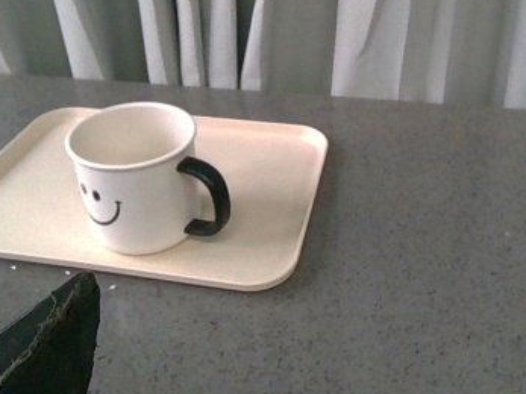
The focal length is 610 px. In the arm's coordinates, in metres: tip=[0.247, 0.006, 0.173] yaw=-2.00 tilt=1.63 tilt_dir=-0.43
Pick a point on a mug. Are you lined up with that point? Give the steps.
Mug: pixel (109, 143)
Where the gripper would land, going straight down: below the picture
Offset right in the picture ≈ -0.165 m
Offset up in the picture ≈ 0.359 m
Picture right, in the arm's axes = (cos(yaw), sin(yaw)) = (cos(-2.00), sin(-2.00)) = (-0.416, -0.909)
Picture up, in the arm's axes = (-sin(yaw), cos(yaw)) = (0.909, -0.416)
Move = offset right * picture right + offset up * picture up = -0.165 * (-0.416, -0.909) + 0.359 * (0.909, -0.416) = (0.395, 0.001) m
Goal = tip + move = (0.247, 0.006) + (0.395, 0.001) = (0.642, 0.007) m
Length of the move = sqrt(0.395^2 + 0.001^2) = 0.395 m
Lined up (within 0.02 m)? 0.395 >= 0.02, so no
